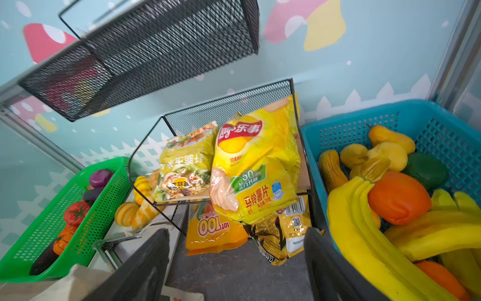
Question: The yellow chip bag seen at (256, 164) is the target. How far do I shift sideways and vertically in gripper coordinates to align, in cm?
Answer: 2.8 centimetres to the right / 3.4 centimetres down.

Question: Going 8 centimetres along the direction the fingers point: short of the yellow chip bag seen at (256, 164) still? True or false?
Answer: True.

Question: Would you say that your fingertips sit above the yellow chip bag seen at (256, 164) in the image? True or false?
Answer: False.

